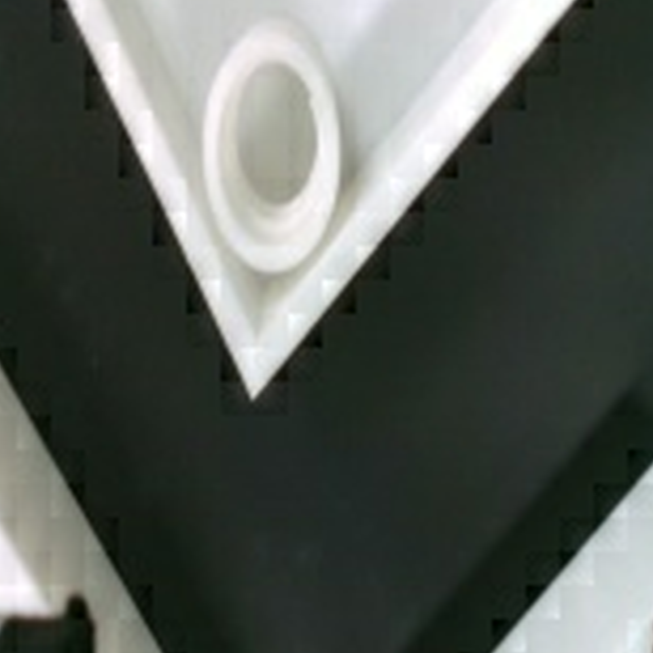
Query: Depth estimate for the spot at <583, 133>, please.
Result: Its depth is about 7.3 in.
Query: Which is further into the scene, the spot at <570, 536> or the spot at <396, 171>?
Result: Farther: the spot at <570, 536>
Query: For this image, determine the depth of the spot at <260, 633>.
Result: About 8.3 in.
Query: Tell me how far into the scene the spot at <464, 146> sits, measured from the camera.
Result: It's 7.3 in away.
